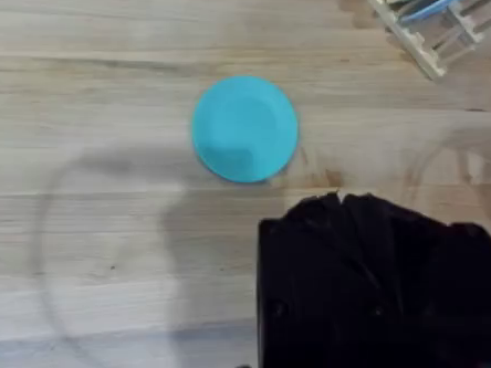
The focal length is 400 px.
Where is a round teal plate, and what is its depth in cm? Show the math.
Pixel: (243, 128)
Opposite edges: (191, 129), (299, 129)
Apparent span = 299 − 191 = 108 px
Physical span ≈ 11.7 cm
Distance = focal length × physical span ÷ apparent span = 400 × 11.7 ÷ 108 = 43.3 cm
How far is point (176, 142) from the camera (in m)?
0.43
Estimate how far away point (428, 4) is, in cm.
39.3
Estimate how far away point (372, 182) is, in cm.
46.4
